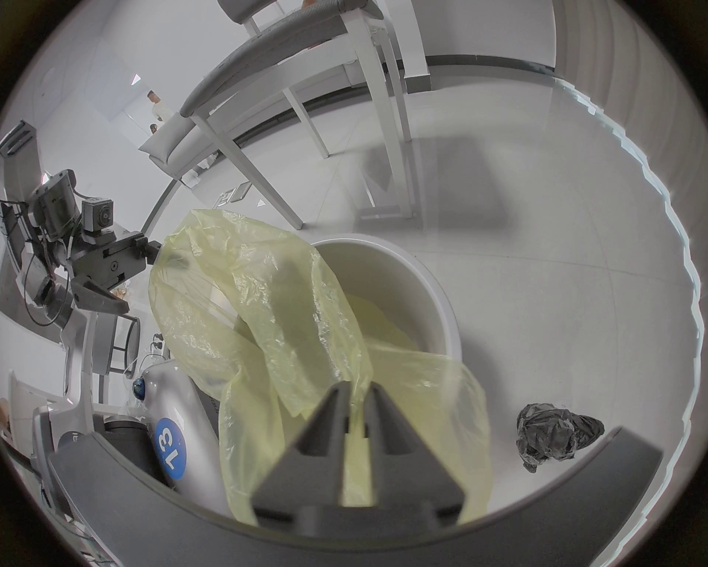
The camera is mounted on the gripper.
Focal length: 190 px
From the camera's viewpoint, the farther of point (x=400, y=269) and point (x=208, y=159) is point (x=208, y=159).
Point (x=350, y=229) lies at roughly 50.0 centimetres from the camera.
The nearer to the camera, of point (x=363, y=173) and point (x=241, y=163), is point (x=241, y=163).
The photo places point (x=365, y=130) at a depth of 69.2 centimetres.
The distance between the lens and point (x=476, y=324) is 31.4 centimetres.
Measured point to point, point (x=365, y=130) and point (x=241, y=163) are 60.4 centimetres apart.
